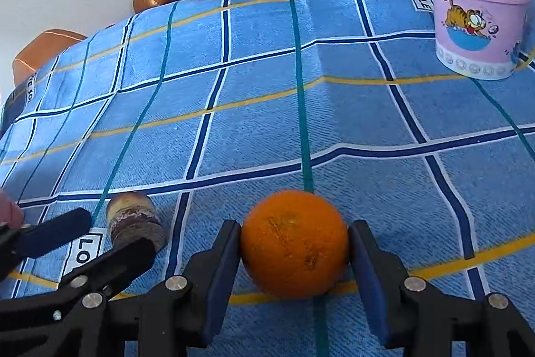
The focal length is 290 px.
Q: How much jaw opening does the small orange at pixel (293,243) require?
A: I'd say 0.04 meters.
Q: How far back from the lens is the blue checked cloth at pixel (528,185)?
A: Approximately 0.13 meters.
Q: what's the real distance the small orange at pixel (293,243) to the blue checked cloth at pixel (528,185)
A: 0.14 meters
